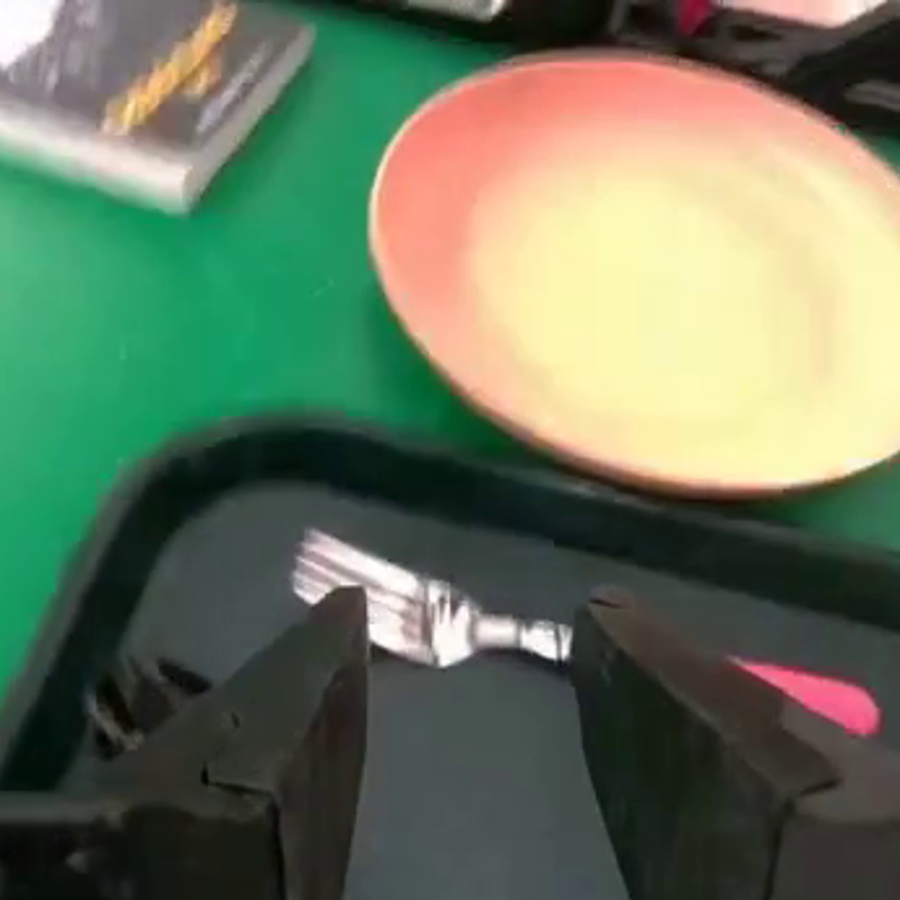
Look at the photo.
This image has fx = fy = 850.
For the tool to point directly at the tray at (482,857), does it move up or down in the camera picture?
Down
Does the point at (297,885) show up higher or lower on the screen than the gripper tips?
Lower
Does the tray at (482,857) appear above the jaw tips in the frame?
No
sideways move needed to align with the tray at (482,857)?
Right: 0.6 inches
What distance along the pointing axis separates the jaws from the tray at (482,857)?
Approximately 3.7 inches
